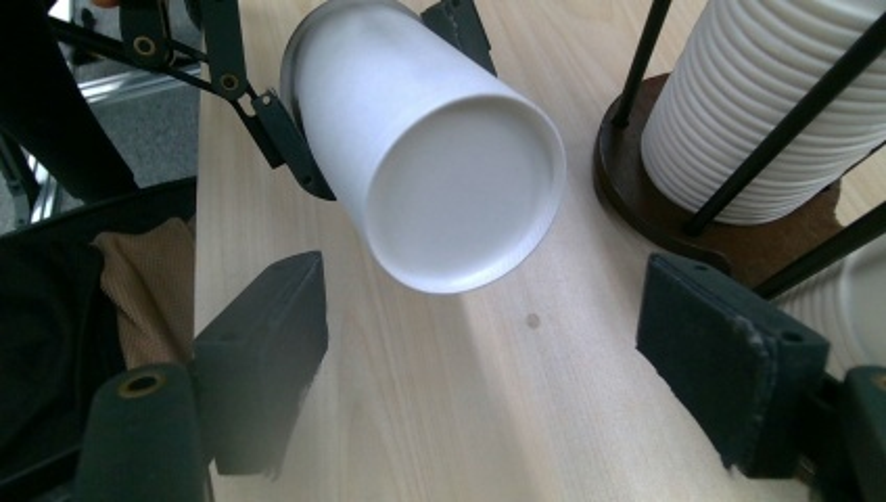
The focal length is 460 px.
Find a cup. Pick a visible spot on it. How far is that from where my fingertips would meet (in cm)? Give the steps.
Where the fingertips would meet: pixel (478, 276), depth ≈ 11.2 cm
Cup: pixel (437, 147), depth ≈ 10.2 cm
Ahead = object depth - fingertip depth = 10.2 - 11.2 = -1.0 cm
Right of the fingertips ≈ -1.0 cm
Down from the fingertips ≈ -3.0 cm
Distance = √(ahead² + right² + down²) = √((-1.0)² + (-1.0)² + (-3.0)²) = 3.3 cm
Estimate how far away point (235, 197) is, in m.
0.238
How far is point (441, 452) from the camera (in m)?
0.178
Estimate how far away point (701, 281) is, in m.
0.079
